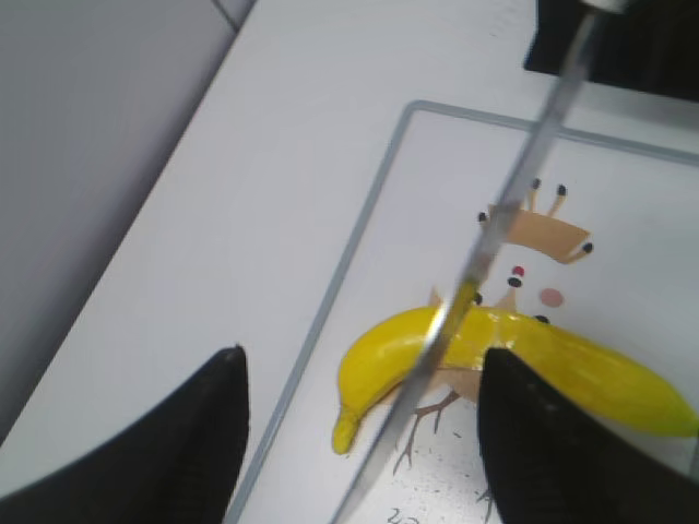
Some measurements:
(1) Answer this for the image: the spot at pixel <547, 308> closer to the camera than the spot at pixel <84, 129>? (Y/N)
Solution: Y
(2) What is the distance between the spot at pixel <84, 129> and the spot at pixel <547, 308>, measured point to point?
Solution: 350 mm
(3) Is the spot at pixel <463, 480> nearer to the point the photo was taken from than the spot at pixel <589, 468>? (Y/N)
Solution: N
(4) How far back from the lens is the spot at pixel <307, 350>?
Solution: 348 mm
